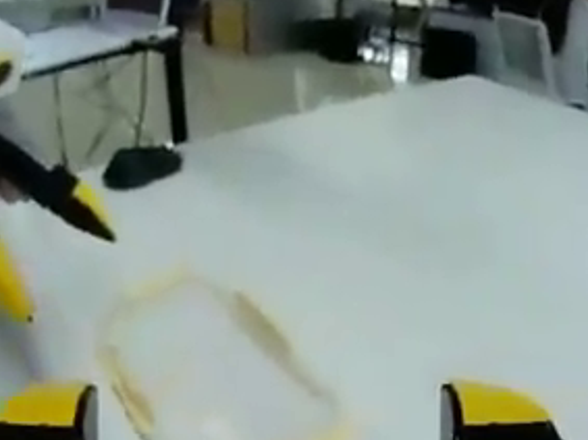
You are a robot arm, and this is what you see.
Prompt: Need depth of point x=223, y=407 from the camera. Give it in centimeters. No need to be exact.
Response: Approximately 25 centimeters

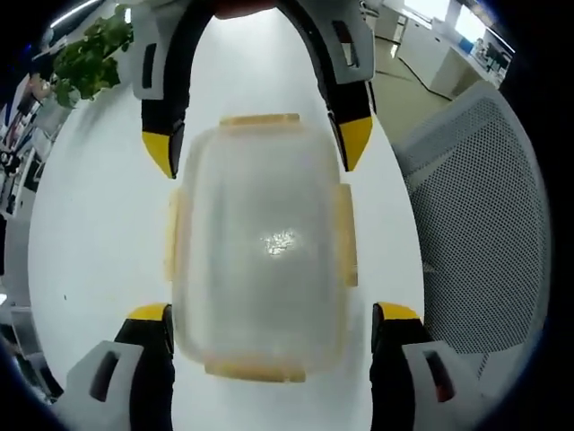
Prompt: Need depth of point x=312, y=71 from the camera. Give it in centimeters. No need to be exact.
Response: Approximately 25 centimeters

